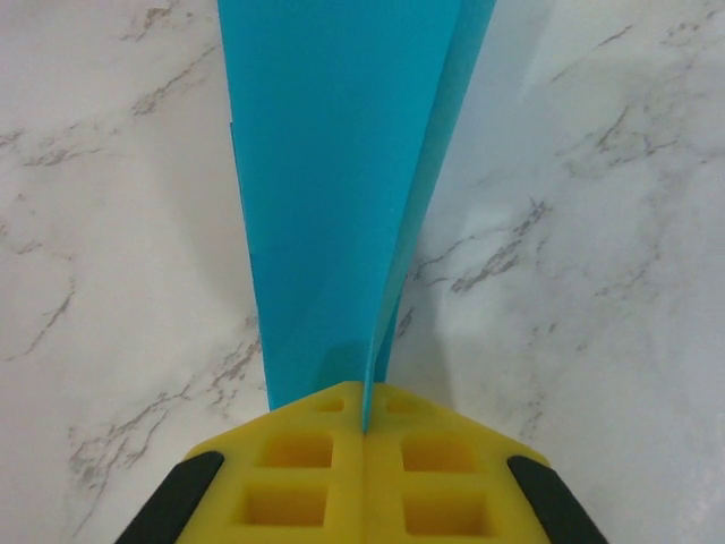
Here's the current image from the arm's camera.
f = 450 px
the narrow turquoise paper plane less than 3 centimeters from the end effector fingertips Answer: nope
